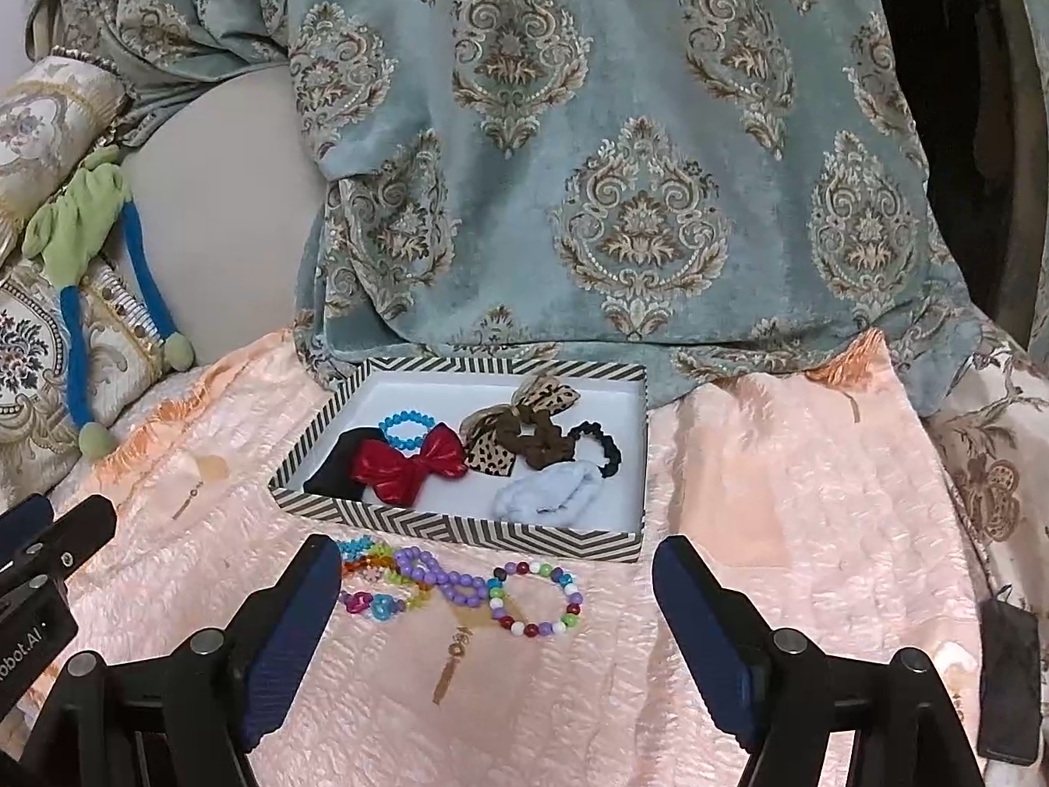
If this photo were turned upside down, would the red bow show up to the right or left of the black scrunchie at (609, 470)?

right

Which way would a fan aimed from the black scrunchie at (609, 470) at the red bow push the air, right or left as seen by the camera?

left

